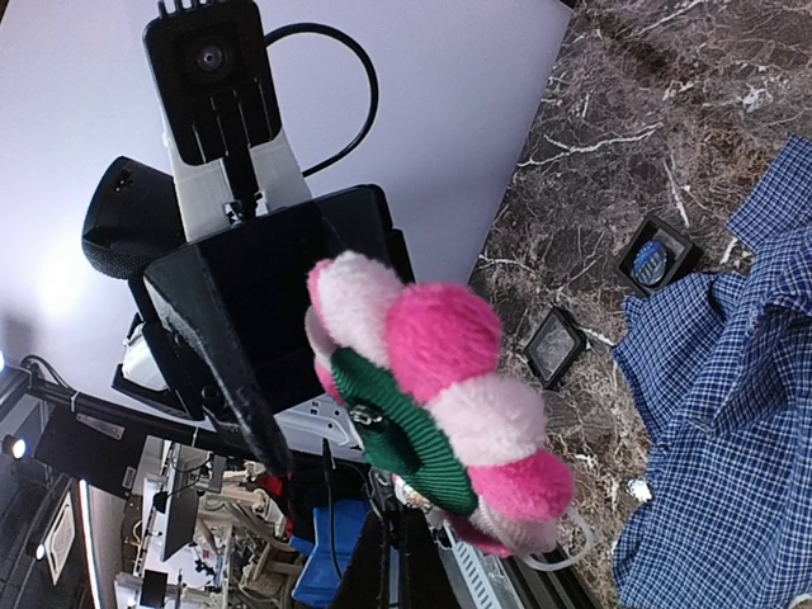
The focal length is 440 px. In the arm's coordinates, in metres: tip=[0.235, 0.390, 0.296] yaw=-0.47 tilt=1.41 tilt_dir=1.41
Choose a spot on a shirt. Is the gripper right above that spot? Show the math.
Shirt: pixel (714, 354)
Where the gripper would land: (750, 524)
Offset right in the picture ≈ 0.025 m (measured parallel to the ground, though from here the point appears left of the landing spot)
Offset up in the picture ≈ 0.103 m
Picture right, in the arm's axes = (cos(yaw), sin(yaw)) = (cos(-0.47), sin(-0.47)) = (0.892, -0.453)
Picture up, in the arm's axes = (-sin(yaw), cos(yaw)) = (0.453, 0.892)
Move = offset right × picture right + offset up × picture up = 0.025 × (0.892, -0.453) + 0.103 × (0.453, 0.892) = (0.069, 0.081) m
Target = tip + move = (0.235, 0.390) + (0.069, 0.081) = (0.304, 0.471) m
Distance to move = √(0.069² + 0.081²) = 0.106 m
Lined up (within 0.02 m)? 0.106 ≥ 0.02, so no
